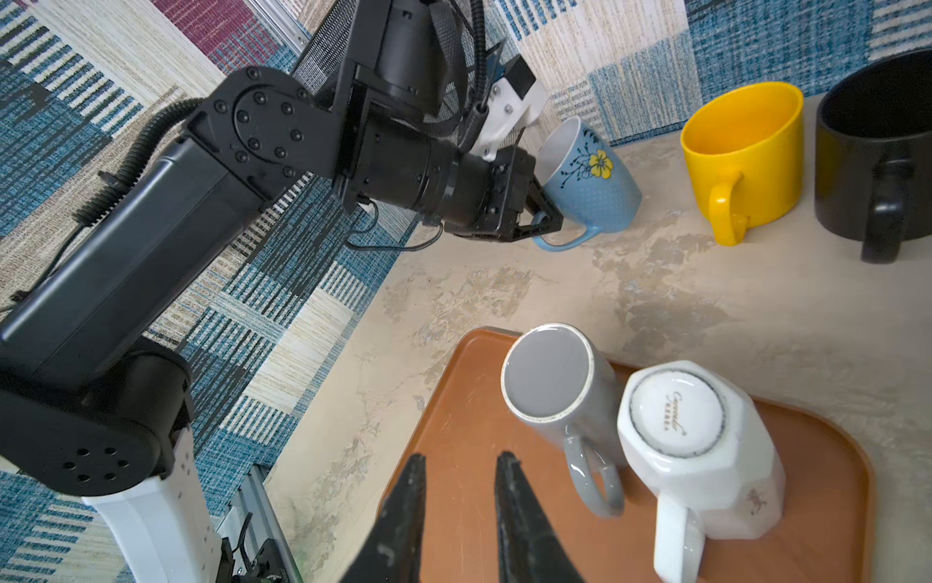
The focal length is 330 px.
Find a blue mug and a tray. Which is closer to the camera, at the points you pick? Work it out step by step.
Blue mug: at (590, 186), depth ≈ 30.7 cm
Tray: at (464, 394), depth ≈ 43.3 cm
Comparison: 30.7 < 43.3
Closer to the camera: blue mug
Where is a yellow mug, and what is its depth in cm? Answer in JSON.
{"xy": [746, 151], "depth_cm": 25.9}
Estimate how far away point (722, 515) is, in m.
0.181
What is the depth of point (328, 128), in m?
0.202
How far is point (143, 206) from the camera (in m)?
0.188
